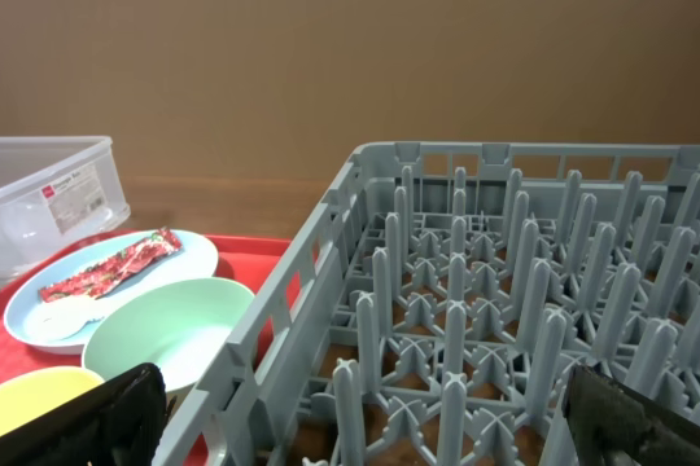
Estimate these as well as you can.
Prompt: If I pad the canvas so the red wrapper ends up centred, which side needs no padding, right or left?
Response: right

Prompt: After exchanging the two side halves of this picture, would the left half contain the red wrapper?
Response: no

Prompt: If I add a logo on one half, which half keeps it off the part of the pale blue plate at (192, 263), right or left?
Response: right

